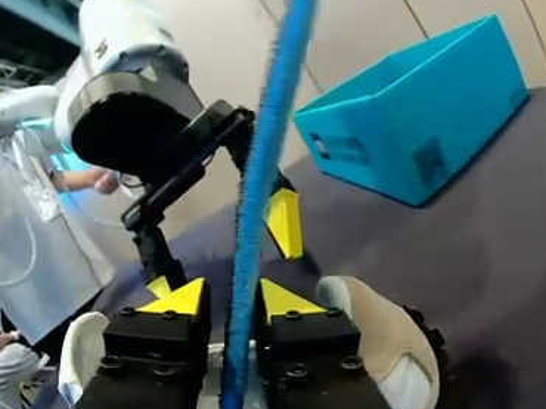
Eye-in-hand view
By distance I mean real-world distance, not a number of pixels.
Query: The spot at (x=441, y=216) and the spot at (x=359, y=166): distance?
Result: ~17.2 centimeters.
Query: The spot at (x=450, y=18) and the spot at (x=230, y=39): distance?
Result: ~138.6 centimeters.
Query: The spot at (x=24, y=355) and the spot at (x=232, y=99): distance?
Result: ~186.4 centimeters.
